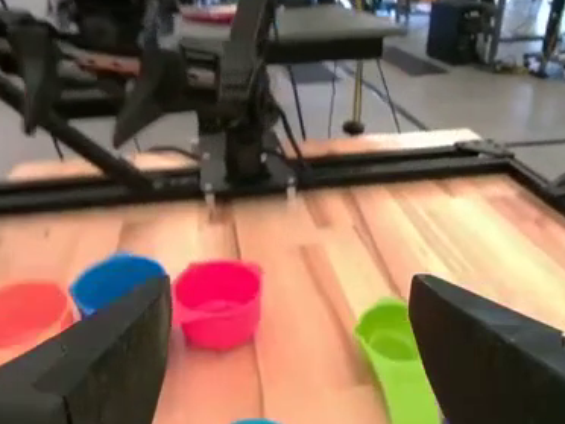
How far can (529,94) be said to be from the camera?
3824 mm

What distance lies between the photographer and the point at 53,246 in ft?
1.83

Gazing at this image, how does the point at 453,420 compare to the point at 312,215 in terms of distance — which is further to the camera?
the point at 312,215

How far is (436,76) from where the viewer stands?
14.251ft

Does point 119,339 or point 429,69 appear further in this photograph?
point 429,69

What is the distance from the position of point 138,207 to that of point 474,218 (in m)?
0.42

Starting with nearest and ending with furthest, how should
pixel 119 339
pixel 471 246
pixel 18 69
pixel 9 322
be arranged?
pixel 119 339
pixel 18 69
pixel 9 322
pixel 471 246

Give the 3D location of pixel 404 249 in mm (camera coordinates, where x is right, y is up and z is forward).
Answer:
(132, -41, 546)

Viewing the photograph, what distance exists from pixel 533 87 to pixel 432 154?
12.607ft

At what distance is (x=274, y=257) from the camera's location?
0.54 metres

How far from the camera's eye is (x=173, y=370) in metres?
0.40

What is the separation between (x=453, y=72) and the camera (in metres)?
4.48

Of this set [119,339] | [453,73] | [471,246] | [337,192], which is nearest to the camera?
[119,339]

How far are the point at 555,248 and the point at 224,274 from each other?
0.36 metres

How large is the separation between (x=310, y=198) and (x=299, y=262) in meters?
0.15

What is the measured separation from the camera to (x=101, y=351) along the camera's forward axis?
0.220 ft

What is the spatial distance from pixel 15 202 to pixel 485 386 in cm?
66.1

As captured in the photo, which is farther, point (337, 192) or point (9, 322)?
point (337, 192)

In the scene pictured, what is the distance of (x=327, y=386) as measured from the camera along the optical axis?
1.249 feet

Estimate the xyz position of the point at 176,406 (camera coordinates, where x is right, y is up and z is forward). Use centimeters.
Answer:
(-7.9, -14.5, 36.3)

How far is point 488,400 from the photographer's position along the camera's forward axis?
0.08m

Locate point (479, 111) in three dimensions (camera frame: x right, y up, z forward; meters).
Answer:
(1.357, 0.696, 3.492)

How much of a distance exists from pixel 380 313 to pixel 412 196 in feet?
0.93
